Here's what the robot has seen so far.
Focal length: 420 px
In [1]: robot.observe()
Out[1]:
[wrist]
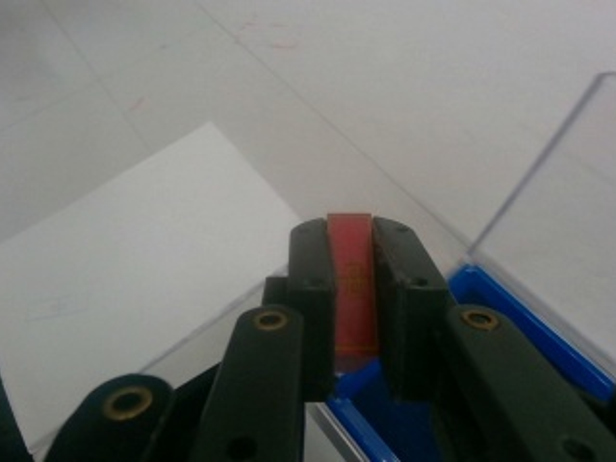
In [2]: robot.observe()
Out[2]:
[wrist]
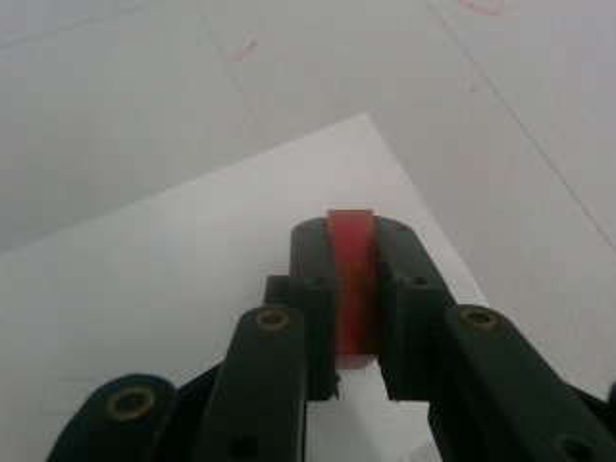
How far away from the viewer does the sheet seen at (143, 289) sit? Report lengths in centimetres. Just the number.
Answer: 13.0
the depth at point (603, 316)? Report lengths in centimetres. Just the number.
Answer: 13.1
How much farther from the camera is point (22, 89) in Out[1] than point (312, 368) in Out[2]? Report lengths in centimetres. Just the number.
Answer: 20.2
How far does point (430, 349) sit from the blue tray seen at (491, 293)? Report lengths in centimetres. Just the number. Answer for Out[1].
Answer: 10.1
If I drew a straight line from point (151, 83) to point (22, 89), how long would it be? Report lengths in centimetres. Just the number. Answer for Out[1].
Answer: 9.1
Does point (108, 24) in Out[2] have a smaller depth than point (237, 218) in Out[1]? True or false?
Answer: True
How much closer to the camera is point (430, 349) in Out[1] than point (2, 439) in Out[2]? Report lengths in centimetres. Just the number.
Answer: 3.8
